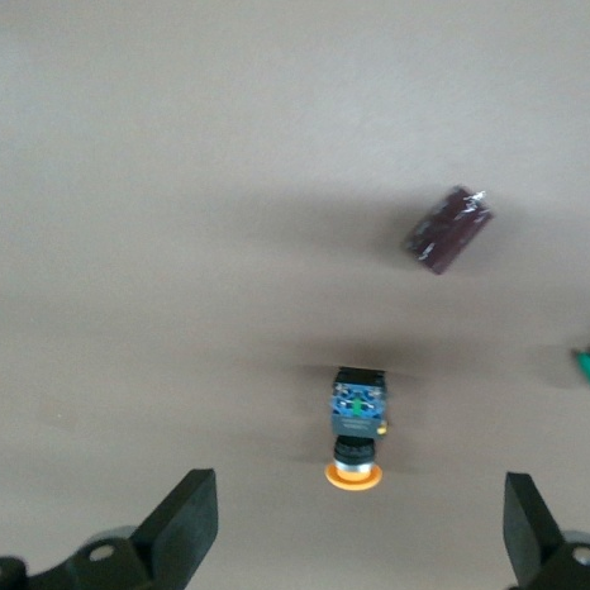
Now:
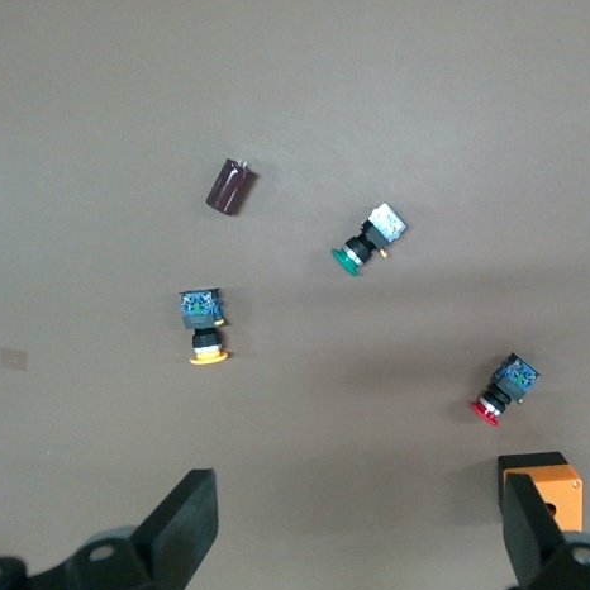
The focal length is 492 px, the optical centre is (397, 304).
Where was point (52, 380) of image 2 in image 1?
[110, 452]
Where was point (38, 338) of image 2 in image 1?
[100, 392]
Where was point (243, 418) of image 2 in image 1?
[374, 548]
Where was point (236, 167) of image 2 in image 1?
[470, 204]
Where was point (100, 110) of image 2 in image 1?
[261, 68]
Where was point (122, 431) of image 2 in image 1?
hidden
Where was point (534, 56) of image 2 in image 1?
out of view
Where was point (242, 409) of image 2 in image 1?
[376, 537]
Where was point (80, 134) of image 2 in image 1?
[221, 101]
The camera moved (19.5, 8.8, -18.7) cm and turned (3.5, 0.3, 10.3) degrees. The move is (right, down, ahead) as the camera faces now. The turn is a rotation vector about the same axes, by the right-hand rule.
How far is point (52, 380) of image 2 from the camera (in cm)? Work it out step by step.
Same point in image 1: (110, 452)
Lens distortion: small
With the camera's turn undone = (110, 452) rotated by (-3.5, -0.3, -10.3) degrees = (134, 537)
Parallax in y = 537 - 380 = 157 px
Pixels from centre = 537 - 304 = 233 px
Depth = (focal length * move down - pixels from centre * move ahead) / parallax = (492 * 8.8 - 233 * (-18.7)) / 157 = (4329.6 - (-4357.1)) / 157 = 8686.7 / 157 = 55.3 cm
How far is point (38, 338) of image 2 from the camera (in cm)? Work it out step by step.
Same point in image 1: (100, 392)
Lens distortion: small
With the camera's turn undone = (100, 392) rotated by (-3.5, -0.3, -10.3) degrees = (115, 477)
Parallax in y = 477 - 338 = 139 px
Pixels from centre = 477 - 304 = 173 px
Depth = (focal length * move down - pixels from centre * move ahead) / parallax = (492 * 8.8 - 173 * (-18.7)) / 139 = (4329.6 - (-3235.1)) / 139 = 7564.7 / 139 = 54.4 cm
